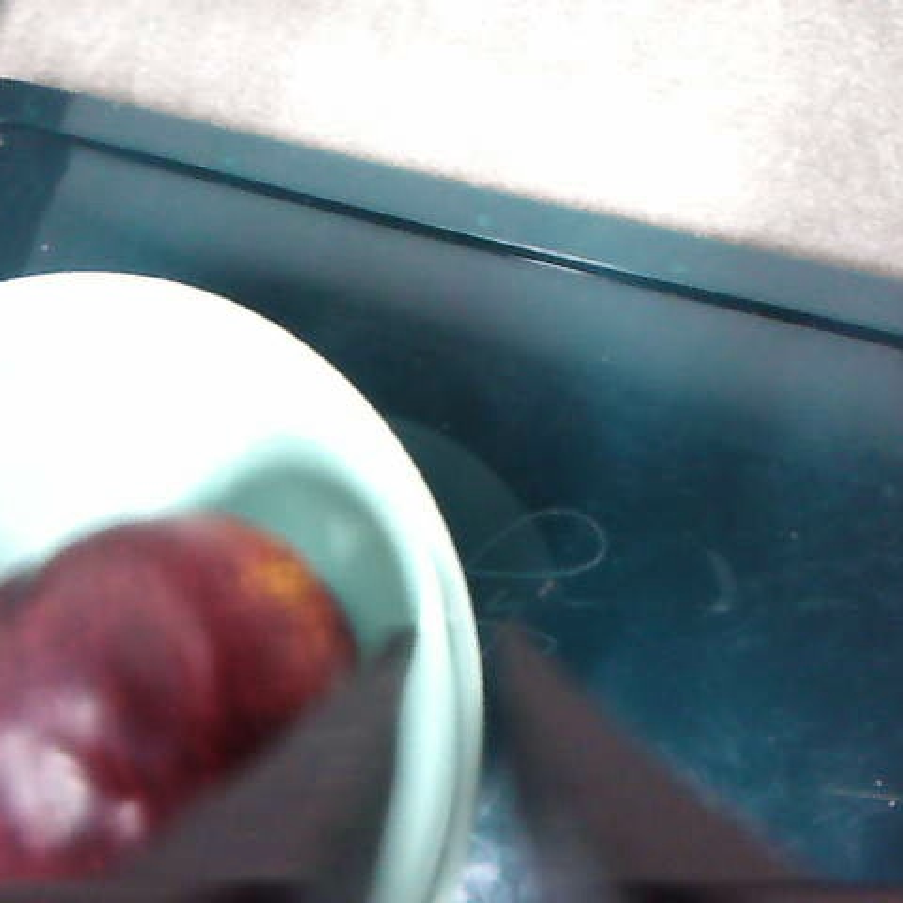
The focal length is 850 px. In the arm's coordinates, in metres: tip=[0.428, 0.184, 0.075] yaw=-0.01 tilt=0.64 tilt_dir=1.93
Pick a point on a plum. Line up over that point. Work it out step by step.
Plum: pixel (119, 698)
Where the gripper would land: (458, 652)
Gap right in the image ~ -0.037 m
Gap up in the image ~ -0.005 m
Image right, in the arm's axes = (cos(yaw), sin(yaw)) = (cos(-0.01), sin(-0.01)) = (1.000, -0.010)
Image up, in the arm's axes = (-sin(yaw), cos(yaw)) = (0.010, 1.000)
Move = gap right * image right + gap up * image up = -0.037 * (1.000, -0.010) + (-0.005) * (0.010, 1.000) = (-0.037, -0.005) m
New position = tip + move = (0.428, 0.184) + (-0.037, -0.005) = (0.391, 0.179) m
Distance to move = sqrt((-0.037)**2 + (-0.005)**2) = 0.037 m
Lined up already (within 0.02 m)? 0.037 >= 0.02, so no
